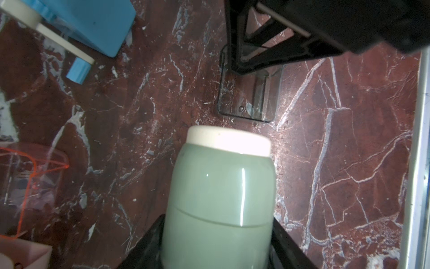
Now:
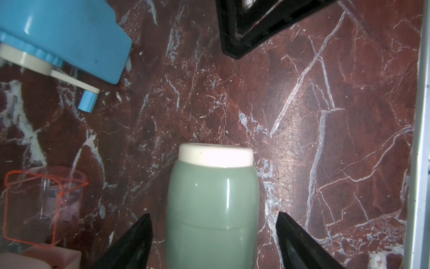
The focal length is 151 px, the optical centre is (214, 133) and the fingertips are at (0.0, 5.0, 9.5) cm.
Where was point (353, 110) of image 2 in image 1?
[358, 111]
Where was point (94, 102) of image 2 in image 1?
[86, 73]
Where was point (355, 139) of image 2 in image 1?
[359, 140]
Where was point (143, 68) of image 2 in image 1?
[145, 44]
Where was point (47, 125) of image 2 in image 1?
[24, 95]
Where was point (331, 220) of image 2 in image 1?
[332, 221]
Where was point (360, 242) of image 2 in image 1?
[359, 244]
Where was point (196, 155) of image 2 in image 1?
[213, 136]
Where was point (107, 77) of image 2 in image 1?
[104, 47]
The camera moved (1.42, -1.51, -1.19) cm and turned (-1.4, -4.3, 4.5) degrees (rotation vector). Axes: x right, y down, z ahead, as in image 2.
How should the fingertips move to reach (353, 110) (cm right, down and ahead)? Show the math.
Same point in image 1: (358, 111)
Lens distortion: small
With the camera's turn undone = (358, 111) rotated by (1.4, 4.3, -4.5) degrees = (380, 93)
Shift in x = 380 − 353 = 27 px
Pixels from centre = 380 − 214 = 166 px
Depth = (focal length × move right − pixels from centre × move ahead) / shift = (151 × 1.42 − 166 × (-1.19)) / 27 = (214.42 − (-197.54)) / 27 = 411.96 / 27 = 15.3 cm
Right of the camera ≈ 14.2 cm
Down from the camera ≈ -2.2 cm
From the fingertips = (right, down, depth) − fingertips = (14.2, -2.2, 15.3) − (0.0, 5.0, 9.5) = (14.2, -7.2, 5.8) cm
Is that point where the fingertips would close? no
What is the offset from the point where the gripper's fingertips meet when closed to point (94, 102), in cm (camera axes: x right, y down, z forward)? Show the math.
Same point in image 1: (86, 73)
Lens distortion: small
With the camera's turn undone = (86, 73) rotated by (1.4, 4.3, -4.5) degrees = (99, 82)
Shift in y = 82 − 102 = -20 px
Pixels from centre = 82 − 133 = -51 px
Depth = (focal length × move down − pixels from centre × move ahead) / shift = (151 × (-1.51) − (-51) × (-1.19)) / (-20) = (-228.01 − 60.69) / (-20) = -288.7 / (-20) = 14.4 cm
Right of the camera ≈ -11.6 cm
Down from the camera ≈ -2.8 cm
From the fingertips = (right, down, depth) − fingertips = (-11.6, -2.8, 14.4) − (0.0, 5.0, 9.5) = (-11.6, -7.8, 4.9) cm
Is that point where the fingertips would close? no
